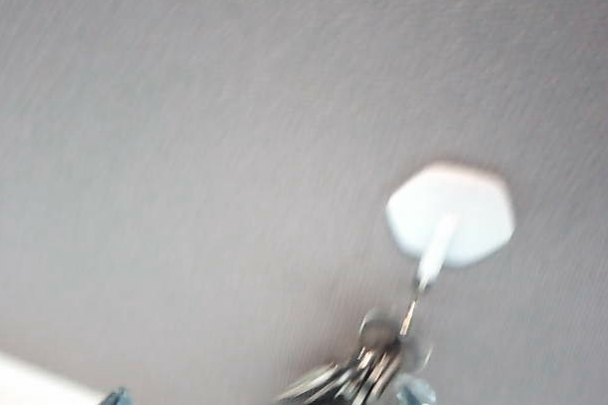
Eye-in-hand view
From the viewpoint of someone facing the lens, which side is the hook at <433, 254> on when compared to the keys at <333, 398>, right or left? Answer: left
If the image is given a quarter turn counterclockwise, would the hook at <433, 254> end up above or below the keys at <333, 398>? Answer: above
